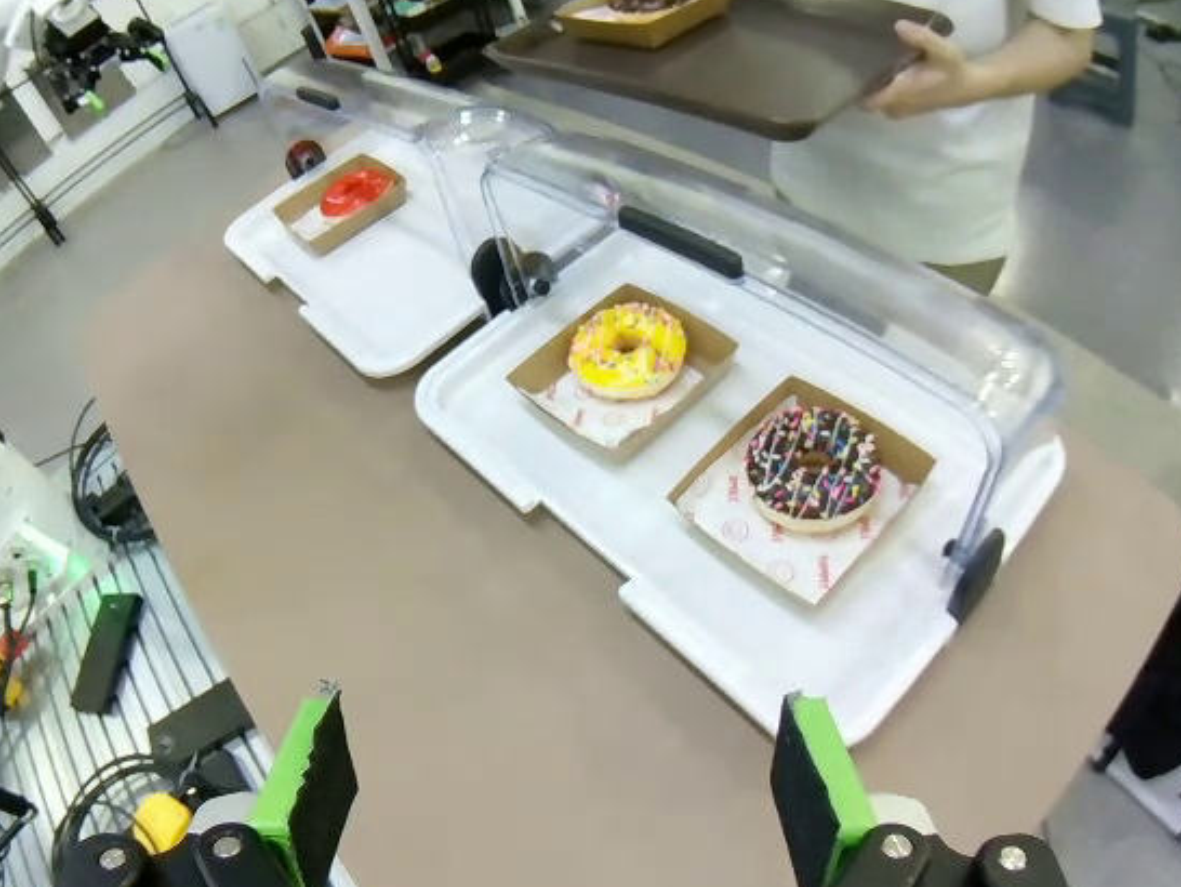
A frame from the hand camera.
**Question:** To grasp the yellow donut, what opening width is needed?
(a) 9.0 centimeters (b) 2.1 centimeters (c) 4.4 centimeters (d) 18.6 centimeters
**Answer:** a

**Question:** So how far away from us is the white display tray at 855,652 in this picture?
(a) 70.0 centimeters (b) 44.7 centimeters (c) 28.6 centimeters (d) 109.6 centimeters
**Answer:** b

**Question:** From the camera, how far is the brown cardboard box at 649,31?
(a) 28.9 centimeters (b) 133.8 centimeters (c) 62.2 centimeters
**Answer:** c

